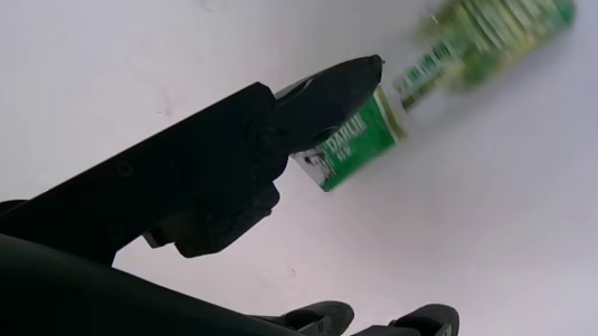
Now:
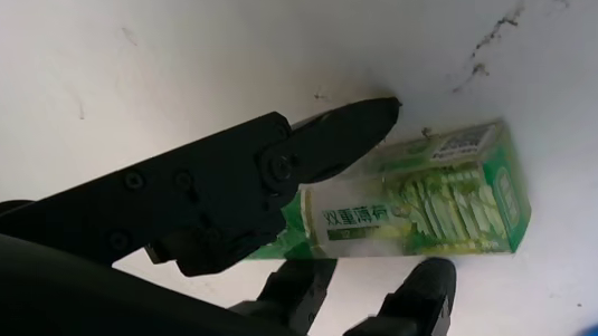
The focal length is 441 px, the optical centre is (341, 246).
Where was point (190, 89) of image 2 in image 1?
[248, 24]
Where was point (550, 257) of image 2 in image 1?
[593, 48]
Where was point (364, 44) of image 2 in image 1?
out of view
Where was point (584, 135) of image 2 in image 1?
out of view
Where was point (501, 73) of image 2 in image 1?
out of view
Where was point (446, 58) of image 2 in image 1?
out of view
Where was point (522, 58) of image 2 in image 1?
out of view
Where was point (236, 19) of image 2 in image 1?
out of view
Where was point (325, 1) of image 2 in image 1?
out of view
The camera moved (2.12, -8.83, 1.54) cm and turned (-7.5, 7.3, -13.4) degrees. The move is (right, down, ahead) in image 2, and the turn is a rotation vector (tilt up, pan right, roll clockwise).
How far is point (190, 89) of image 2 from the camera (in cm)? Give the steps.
In image 1: (248, 24)
Lens distortion: small
Corrected for the turn = (248, 24) rotated by (7.5, -7.3, 13.4) degrees = (246, -87)
Parallax in y = -87 - 89 = -176 px
Pixels from centre = -87 - 246 = -333 px
Depth = (focal length × move down - pixels from centre × move ahead) / parallax = (441 × (-8.83) - (-333) × 1.54) / (-176) = (-3894.03 - (-512.82)) / (-176) = -3381.21 / (-176) = 19.2 cm
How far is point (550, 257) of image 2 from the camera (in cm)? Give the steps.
In image 1: (593, 48)
Lens distortion: small
Corrected for the turn = (593, 48) rotated by (7.5, -7.3, 13.4) degrees = (580, 50)
Parallax in y = 50 - 257 = -207 px
Pixels from centre = 50 - 246 = -196 px
Depth = (focal length × move down - pixels from centre × move ahead) / parallax = (441 × (-8.83) - (-196) × 1.54) / (-207) = (-3894.03 - (-301.84)) / (-207) = -3592.19 / (-207) = 17.4 cm
